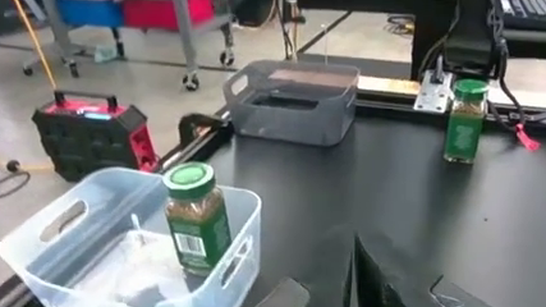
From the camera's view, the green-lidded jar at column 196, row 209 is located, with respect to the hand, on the left.
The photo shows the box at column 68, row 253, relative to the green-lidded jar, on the left.
